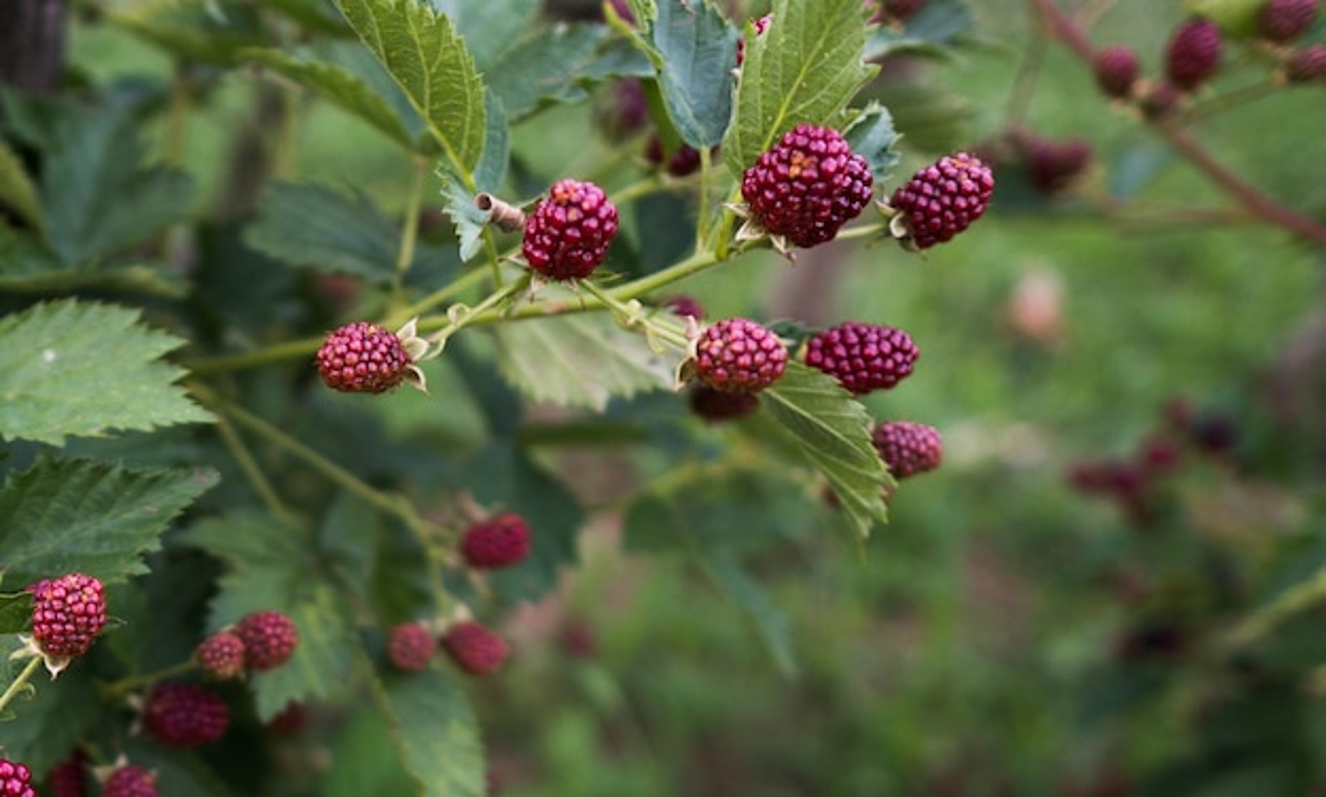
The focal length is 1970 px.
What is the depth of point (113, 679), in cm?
38.9
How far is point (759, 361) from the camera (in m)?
0.32
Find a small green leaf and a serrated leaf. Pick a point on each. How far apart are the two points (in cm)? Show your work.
Small green leaf: at (831, 439), depth ≈ 33.9 cm
Serrated leaf: at (581, 361), depth ≈ 40.2 cm
Difference in the image plane ≈ 4.8 cm
Depth difference = 40.2 - 33.9 = 6.3 cm
Distance = sqrt(difference in the image plane^2 + depth difference^2) = sqrt(4.8^2 + 6.3^2) = 7.9 cm
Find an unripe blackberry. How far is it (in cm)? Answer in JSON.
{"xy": [808, 185], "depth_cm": 31.7}
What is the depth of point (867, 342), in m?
0.34
